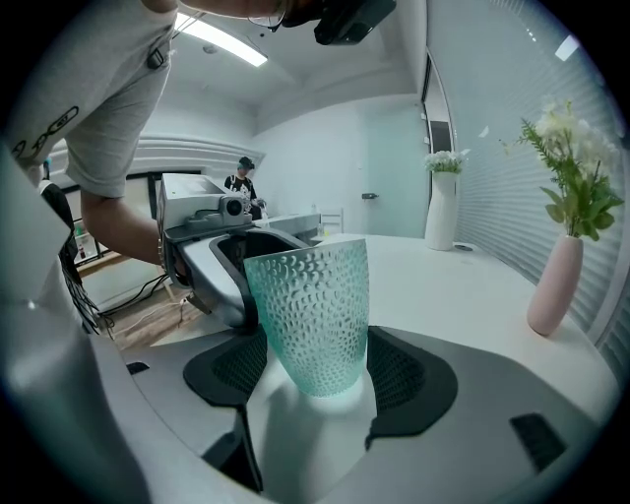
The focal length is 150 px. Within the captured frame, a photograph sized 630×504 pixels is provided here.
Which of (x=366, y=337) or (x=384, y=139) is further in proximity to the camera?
(x=384, y=139)

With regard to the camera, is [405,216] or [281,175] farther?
[281,175]

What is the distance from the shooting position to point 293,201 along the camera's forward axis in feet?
8.582

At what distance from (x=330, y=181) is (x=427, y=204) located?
1454mm

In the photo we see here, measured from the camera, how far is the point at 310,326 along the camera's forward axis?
7.1 cm

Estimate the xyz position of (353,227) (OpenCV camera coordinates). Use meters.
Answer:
(0.578, -0.398, 2.250)

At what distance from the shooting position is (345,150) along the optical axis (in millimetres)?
1936

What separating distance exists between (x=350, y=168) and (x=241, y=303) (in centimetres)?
237.0

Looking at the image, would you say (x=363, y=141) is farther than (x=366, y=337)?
Yes

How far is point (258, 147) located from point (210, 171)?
114.6cm

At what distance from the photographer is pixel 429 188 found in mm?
1578

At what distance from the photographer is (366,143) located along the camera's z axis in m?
1.765

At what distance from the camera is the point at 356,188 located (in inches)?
80.54

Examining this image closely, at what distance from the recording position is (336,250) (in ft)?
0.231

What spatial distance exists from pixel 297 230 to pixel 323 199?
80.2cm

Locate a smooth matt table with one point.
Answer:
[462, 285]

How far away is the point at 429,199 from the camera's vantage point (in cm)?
161.9

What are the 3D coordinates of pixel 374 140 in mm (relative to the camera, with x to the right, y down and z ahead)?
(808, -1584, 1703)
